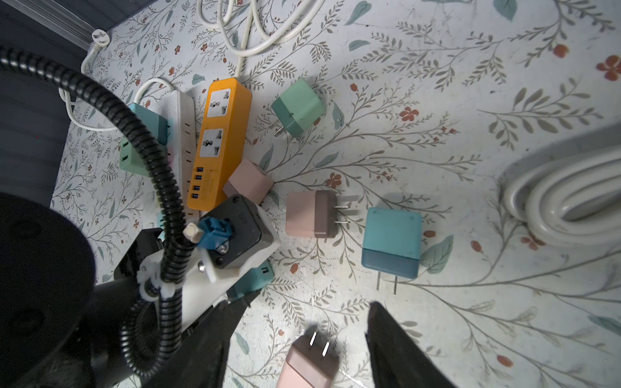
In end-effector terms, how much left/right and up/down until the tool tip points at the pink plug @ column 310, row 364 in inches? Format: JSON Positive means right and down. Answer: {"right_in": 0.3, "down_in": 4.4}
